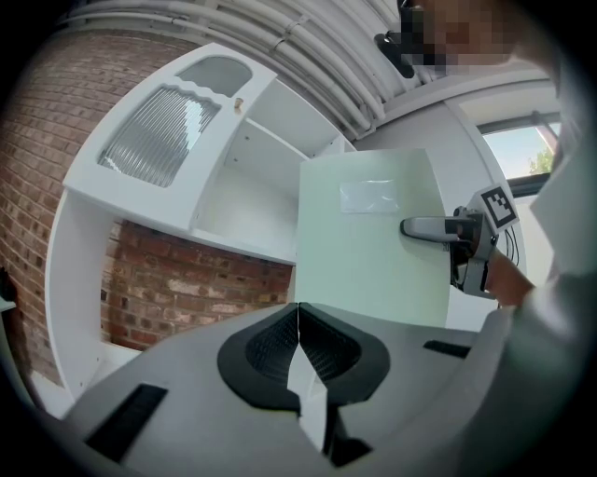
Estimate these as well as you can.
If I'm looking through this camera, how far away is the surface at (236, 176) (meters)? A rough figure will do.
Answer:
Roughly 0.51 meters from the viewpoint.
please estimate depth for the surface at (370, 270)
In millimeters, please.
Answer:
Close to 185 millimeters.
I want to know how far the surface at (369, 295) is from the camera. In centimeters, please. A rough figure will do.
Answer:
18 centimeters from the camera.
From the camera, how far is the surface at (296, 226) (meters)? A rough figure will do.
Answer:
Depth: 0.68 meters.
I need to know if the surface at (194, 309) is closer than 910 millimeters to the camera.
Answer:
yes
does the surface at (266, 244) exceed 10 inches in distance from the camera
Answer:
yes
